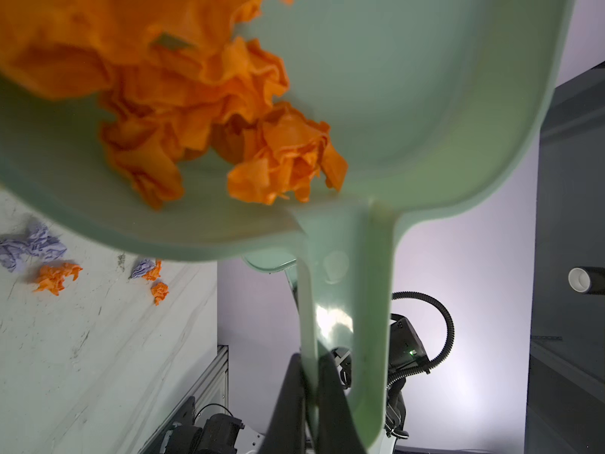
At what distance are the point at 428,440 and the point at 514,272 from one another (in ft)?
1.83

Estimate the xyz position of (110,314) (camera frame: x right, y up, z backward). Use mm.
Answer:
(-294, -125, -408)

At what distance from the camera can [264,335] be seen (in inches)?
33.33

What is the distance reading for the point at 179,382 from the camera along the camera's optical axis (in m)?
0.59

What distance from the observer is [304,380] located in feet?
0.26

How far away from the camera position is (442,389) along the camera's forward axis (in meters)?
0.78

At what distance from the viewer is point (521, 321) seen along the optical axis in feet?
2.39

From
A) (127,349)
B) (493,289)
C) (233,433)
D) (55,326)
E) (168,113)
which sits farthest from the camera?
(493,289)

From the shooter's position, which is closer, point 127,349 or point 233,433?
point 127,349

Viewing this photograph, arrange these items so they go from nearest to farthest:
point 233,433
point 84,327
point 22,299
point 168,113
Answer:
point 168,113 < point 22,299 < point 84,327 < point 233,433

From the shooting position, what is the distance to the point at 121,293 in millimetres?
430

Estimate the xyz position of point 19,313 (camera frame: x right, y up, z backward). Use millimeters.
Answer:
(-307, -88, -293)

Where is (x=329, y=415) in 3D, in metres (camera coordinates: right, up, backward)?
(0.007, -0.046, -0.066)

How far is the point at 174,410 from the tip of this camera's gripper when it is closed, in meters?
0.65

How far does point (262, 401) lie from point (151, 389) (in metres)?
0.47

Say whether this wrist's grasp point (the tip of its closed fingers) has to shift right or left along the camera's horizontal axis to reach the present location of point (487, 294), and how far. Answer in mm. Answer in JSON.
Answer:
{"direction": "right", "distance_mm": 545}

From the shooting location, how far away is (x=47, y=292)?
0.32 metres

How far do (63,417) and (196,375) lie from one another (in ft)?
1.15

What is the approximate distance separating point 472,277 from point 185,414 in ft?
2.71

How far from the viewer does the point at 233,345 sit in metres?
0.86

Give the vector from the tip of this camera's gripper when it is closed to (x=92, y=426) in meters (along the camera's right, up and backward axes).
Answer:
(-0.303, -0.217, -0.289)

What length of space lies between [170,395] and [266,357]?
1.112 feet

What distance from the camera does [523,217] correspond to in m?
0.71

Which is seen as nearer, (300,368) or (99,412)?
(300,368)

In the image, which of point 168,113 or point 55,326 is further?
point 55,326

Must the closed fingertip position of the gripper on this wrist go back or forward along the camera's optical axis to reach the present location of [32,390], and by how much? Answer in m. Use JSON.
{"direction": "forward", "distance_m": 0.213}

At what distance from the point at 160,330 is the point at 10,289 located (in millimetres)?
274
